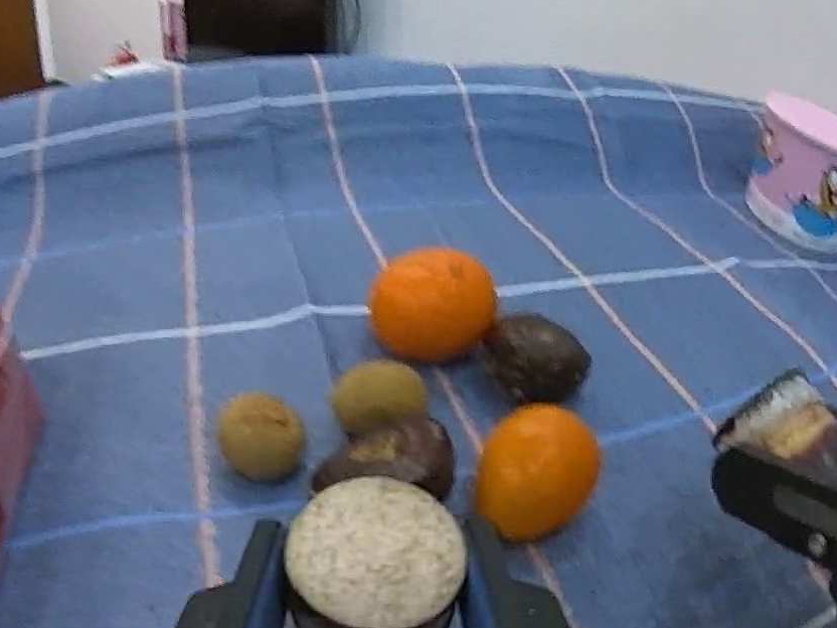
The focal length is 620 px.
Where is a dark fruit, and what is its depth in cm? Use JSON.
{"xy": [525, 353], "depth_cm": 20.2}
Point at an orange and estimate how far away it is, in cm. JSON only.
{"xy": [541, 454], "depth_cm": 16.1}
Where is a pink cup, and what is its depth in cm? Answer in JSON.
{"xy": [816, 172], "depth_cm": 30.8}
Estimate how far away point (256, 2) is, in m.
1.52
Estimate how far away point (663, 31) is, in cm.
94.0
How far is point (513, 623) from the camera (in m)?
0.09
